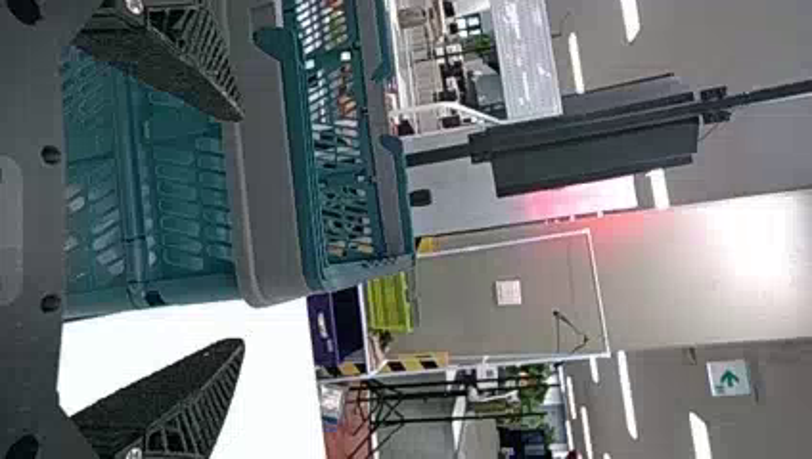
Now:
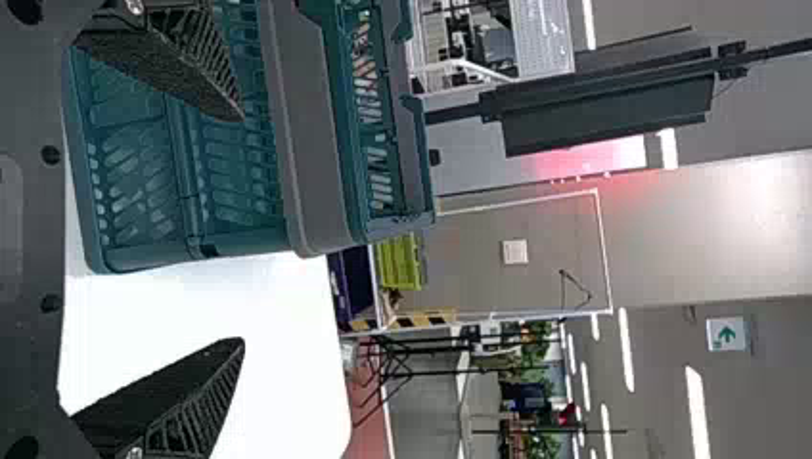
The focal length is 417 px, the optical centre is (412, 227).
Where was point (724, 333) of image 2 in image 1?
[726, 377]
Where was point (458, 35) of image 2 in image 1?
[452, 80]
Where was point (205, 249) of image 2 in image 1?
[149, 297]
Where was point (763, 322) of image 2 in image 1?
[764, 366]
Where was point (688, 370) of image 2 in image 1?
[692, 415]
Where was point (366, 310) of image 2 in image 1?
[356, 354]
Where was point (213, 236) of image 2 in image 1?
[159, 282]
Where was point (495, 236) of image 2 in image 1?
[488, 276]
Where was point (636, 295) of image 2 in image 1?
[633, 338]
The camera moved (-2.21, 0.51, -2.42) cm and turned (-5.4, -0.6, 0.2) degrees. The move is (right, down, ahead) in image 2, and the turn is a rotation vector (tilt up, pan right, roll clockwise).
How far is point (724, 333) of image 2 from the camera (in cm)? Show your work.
Match in image 1: (726, 377)
Lens distortion: small
With the camera's turn undone = (726, 377) rotated by (5.4, 0.6, -0.2) degrees = (724, 334)
Shift in y = 334 - 333 = 1 px, too small to triangulate
Estimated depth ≈ 284.8 cm
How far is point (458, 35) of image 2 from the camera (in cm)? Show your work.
Match in image 1: (452, 80)
Lens distortion: small
With the camera's turn undone = (452, 80) rotated by (5.4, 0.6, -0.2) degrees = (457, 34)
Shift in x = 457 - 458 = -1 px, too small to triangulate
Estimated depth ≈ 844.2 cm
